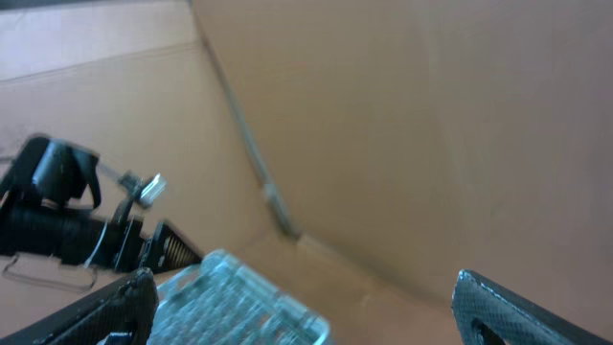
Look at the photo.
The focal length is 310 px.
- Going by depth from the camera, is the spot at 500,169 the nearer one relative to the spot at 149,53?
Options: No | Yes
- Yes
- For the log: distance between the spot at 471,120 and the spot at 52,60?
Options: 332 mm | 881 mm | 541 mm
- 881 mm
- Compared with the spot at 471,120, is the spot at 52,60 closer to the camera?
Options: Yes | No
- No
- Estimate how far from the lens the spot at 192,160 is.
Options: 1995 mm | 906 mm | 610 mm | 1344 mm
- 906 mm
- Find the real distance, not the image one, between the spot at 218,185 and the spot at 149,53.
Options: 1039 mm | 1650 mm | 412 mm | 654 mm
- 412 mm
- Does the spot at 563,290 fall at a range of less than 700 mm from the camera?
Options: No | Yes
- Yes
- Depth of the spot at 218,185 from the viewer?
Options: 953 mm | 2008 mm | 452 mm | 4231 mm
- 953 mm
